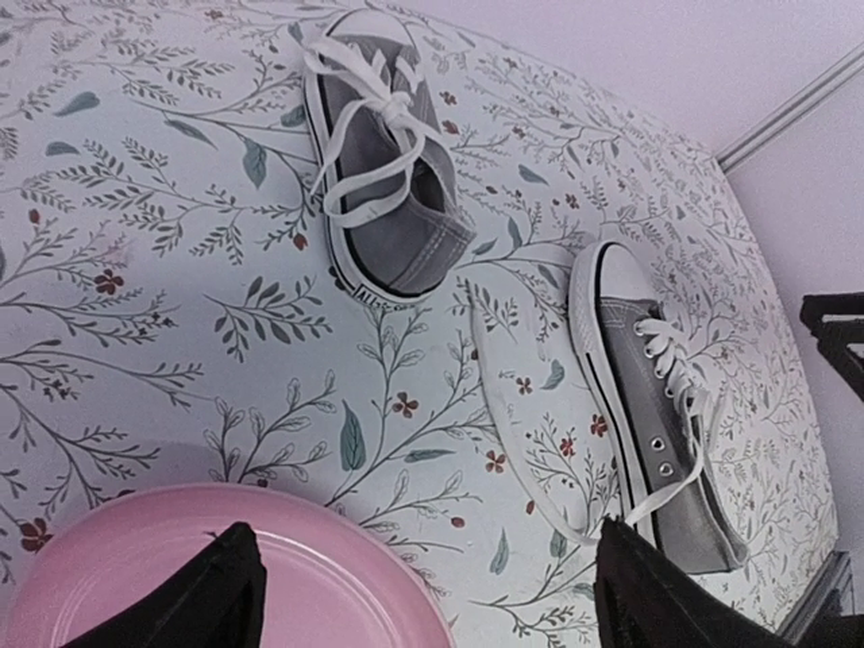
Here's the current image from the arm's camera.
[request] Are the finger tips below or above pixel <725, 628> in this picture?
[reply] above
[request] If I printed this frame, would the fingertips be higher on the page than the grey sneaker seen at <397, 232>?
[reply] no
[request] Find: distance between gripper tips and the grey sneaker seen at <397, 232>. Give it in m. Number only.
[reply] 0.163
